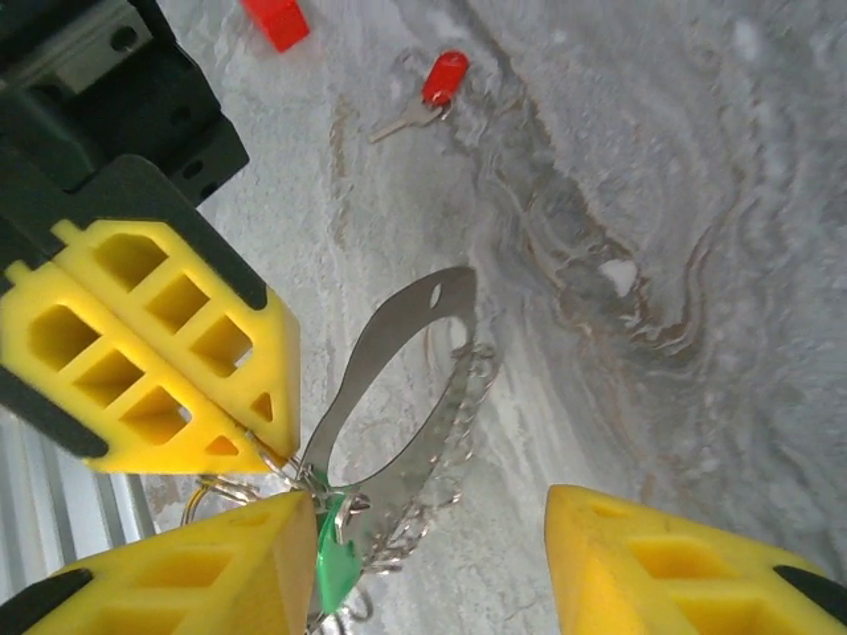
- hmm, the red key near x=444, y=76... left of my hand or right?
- right
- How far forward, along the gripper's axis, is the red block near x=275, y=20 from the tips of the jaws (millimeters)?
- 363 mm
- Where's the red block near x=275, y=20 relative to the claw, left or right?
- left
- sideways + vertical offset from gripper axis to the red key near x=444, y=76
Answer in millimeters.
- right by 13 mm, then up by 72 mm
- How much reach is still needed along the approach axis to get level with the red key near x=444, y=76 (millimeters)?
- 314 mm
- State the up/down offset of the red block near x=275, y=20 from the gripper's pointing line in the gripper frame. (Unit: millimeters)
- up by 109 mm
